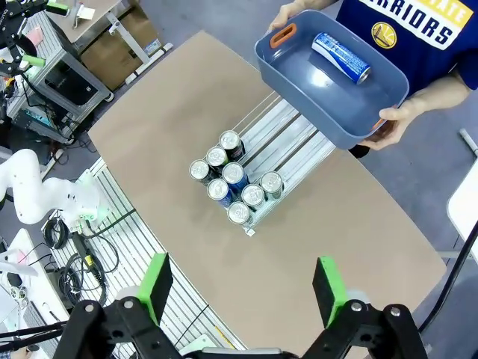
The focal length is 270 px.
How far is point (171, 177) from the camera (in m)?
0.816
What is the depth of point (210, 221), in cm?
76.9
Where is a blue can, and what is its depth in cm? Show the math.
Position in the image: (234, 175)
Edges: (227, 183), (244, 171)
Apparent size = sqrt((244 - 227)^2 + (183 - 171)^2) = 21 px
Real size ≈ 4.7 cm
Distance from the camera = focal length * real size / apparent size = 270 * 4.7 / 21 = 60.4 cm
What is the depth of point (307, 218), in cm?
72.5
